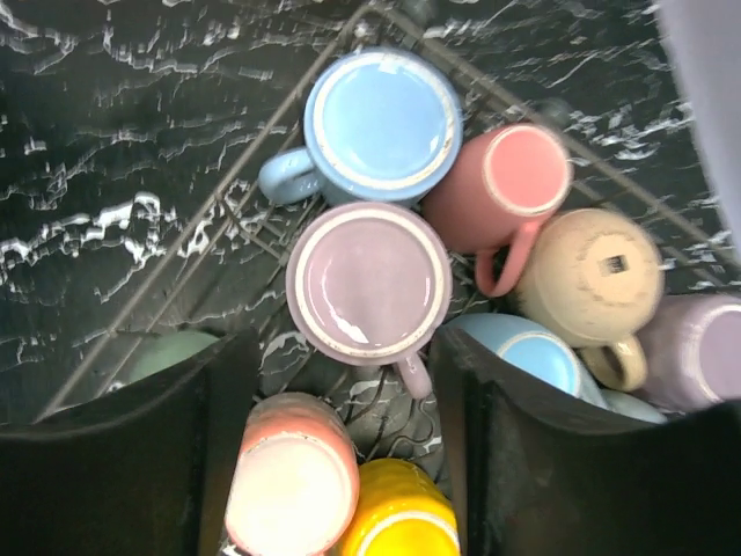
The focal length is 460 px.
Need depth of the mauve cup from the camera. That's 27.9 cm.
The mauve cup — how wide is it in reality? The mauve cup: about 10.1 cm.
